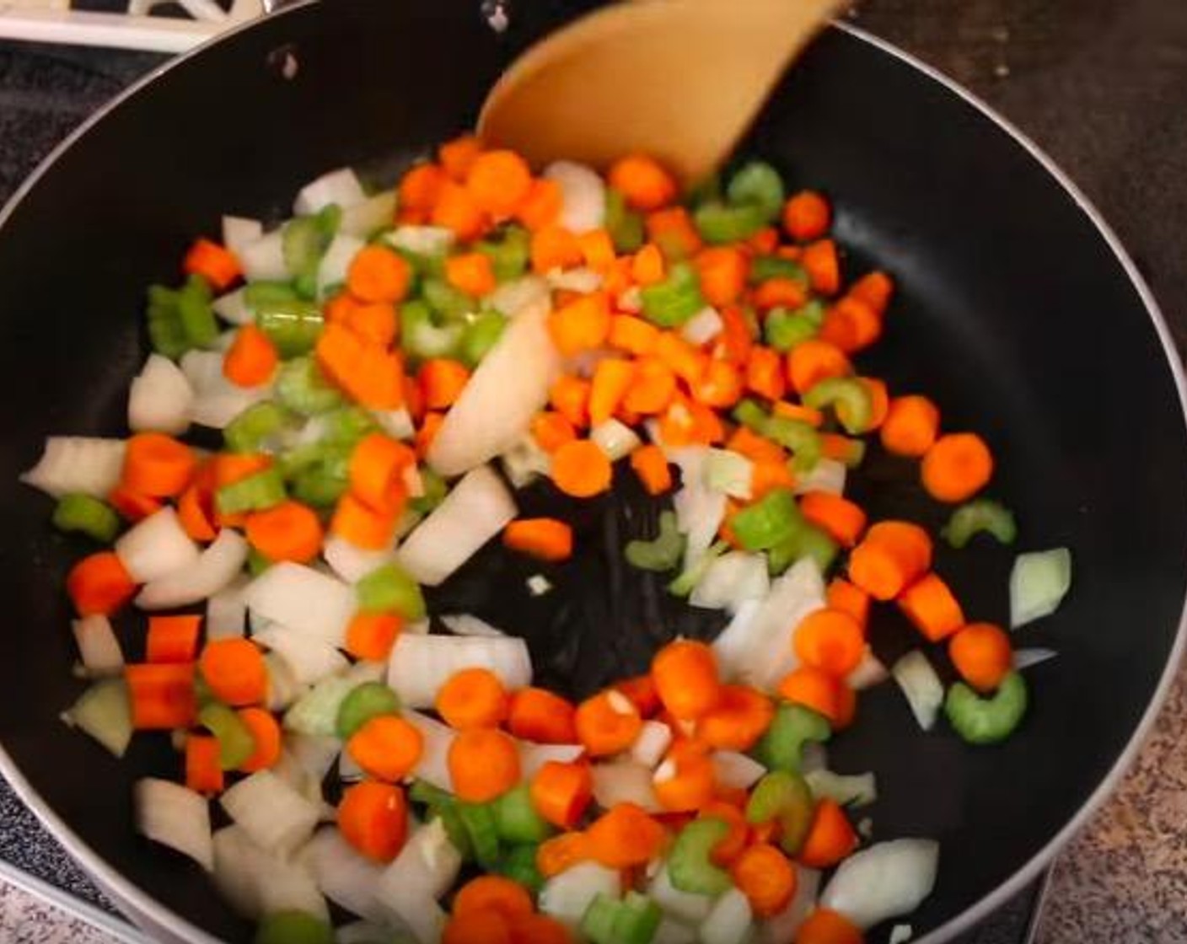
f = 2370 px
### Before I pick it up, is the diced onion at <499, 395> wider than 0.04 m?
No

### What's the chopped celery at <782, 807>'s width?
0.015 m

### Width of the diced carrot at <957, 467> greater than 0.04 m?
No

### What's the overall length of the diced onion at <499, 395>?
0.048 m

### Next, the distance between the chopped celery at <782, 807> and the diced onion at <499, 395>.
0.126 m

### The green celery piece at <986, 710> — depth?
0.543 m

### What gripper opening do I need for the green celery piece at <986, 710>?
0.016 m

